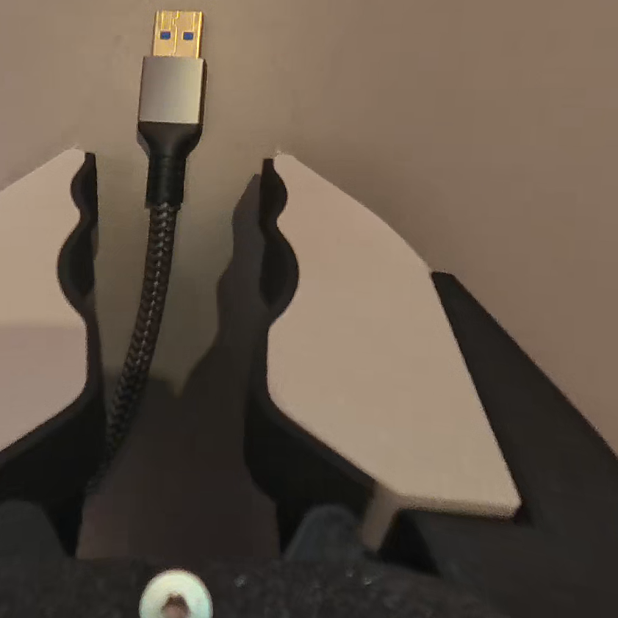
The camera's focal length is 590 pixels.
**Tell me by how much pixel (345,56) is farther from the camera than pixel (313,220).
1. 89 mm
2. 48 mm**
2.

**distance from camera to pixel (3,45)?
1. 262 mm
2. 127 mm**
2.

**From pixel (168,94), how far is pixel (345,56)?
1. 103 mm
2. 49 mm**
2.

